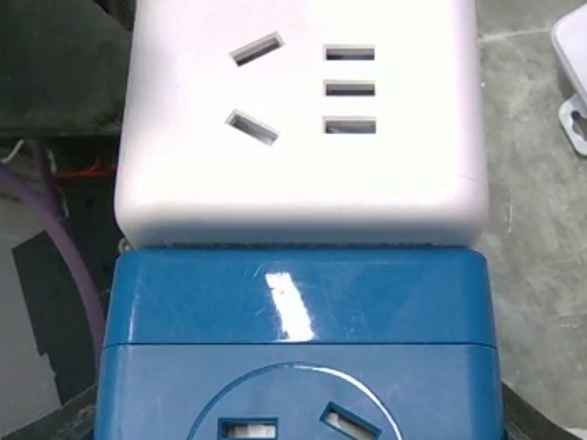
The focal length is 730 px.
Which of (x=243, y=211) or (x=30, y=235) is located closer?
(x=243, y=211)

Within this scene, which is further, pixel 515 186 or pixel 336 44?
pixel 515 186

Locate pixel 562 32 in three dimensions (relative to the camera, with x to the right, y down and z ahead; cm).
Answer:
(11.1, -7.7, 30.0)

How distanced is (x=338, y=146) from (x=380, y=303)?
0.023m

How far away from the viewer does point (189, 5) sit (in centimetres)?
11.7

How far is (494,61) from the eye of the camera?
34.3 cm

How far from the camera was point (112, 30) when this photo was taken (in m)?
0.176

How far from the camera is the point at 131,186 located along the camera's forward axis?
10.7cm

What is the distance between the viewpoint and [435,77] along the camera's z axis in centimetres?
10.9

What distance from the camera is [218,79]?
0.366 ft

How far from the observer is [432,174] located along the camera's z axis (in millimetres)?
103

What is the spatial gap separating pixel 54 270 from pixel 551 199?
26.6cm

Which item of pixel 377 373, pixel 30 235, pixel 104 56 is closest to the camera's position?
pixel 377 373

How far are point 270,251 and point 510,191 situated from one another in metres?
0.243

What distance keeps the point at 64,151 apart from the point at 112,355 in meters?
0.309

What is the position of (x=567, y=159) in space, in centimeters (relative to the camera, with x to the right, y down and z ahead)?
(12.3, -2.7, 32.1)

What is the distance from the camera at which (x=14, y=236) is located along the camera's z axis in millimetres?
425

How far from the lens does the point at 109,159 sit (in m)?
0.398

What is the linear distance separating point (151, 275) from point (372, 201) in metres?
0.034

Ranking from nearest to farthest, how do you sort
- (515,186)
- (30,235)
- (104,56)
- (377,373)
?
(377,373) < (104,56) < (515,186) < (30,235)

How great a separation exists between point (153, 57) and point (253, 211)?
30mm

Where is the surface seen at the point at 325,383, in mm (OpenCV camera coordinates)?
(4, 23, 99)
